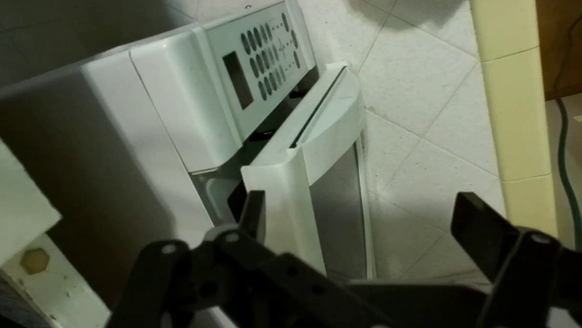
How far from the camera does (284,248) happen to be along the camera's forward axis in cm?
23.1

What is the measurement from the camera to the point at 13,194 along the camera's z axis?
138mm

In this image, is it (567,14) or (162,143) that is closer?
(162,143)

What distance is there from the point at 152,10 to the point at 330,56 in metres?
0.244

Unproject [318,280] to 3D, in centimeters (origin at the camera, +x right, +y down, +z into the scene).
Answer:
(0.7, 2.9, 8.8)

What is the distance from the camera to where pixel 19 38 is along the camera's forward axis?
0.439 meters

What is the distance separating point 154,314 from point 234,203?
0.632 ft

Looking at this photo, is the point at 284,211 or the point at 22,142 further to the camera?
the point at 22,142

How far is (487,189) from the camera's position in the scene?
44.5 centimetres

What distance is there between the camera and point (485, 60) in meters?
0.372

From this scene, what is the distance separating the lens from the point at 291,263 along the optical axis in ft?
0.308

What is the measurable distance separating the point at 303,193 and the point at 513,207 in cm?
35.4

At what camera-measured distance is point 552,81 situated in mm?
1115

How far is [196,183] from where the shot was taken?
0.231m

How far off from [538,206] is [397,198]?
16.9cm

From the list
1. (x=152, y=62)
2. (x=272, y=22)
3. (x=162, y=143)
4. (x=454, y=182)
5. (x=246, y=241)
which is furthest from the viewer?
(x=454, y=182)

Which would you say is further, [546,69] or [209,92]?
[546,69]

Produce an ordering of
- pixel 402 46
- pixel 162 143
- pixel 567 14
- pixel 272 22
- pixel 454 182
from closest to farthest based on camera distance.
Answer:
pixel 162 143 → pixel 272 22 → pixel 402 46 → pixel 454 182 → pixel 567 14

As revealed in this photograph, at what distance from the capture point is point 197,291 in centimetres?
11.2

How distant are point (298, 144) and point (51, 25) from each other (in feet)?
1.462

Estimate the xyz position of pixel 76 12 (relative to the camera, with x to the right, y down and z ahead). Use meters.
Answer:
(-0.302, -0.213, 0.497)

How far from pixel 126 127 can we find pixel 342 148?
14.8 centimetres

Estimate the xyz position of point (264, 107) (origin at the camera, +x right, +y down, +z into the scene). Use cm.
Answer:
(-2.1, -4.4, 27.6)
